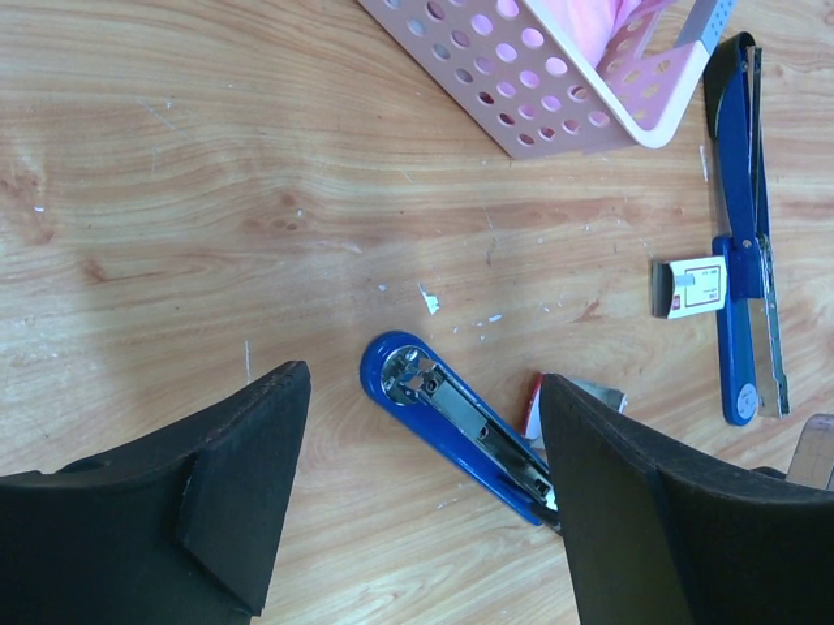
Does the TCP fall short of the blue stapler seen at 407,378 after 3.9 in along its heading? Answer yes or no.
No.

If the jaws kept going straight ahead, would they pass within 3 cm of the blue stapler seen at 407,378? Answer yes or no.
No.

